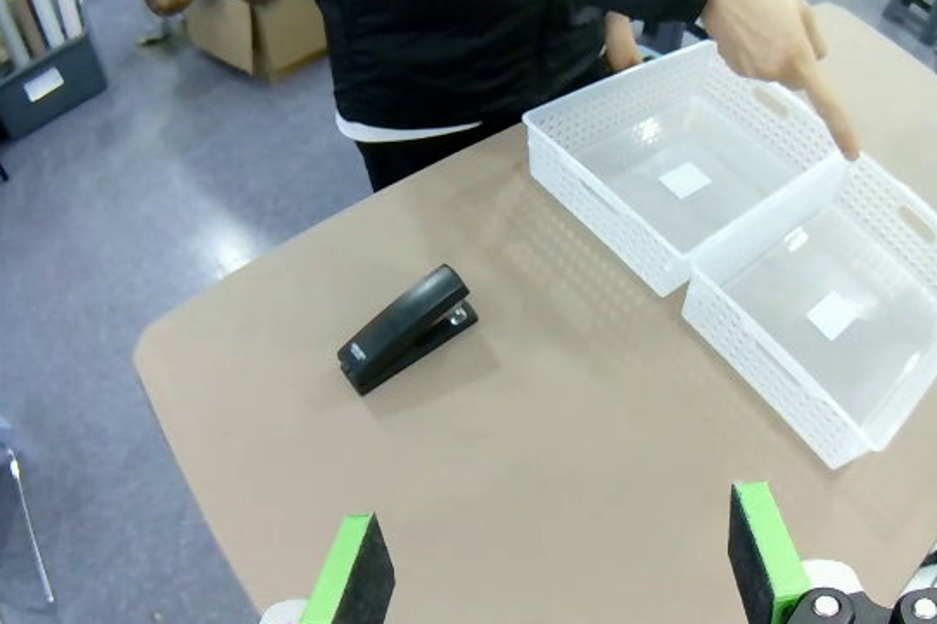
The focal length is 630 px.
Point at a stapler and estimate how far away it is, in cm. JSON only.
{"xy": [407, 331], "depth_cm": 47.4}
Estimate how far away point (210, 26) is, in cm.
202.9
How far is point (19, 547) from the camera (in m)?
1.19
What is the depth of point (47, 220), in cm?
175.6
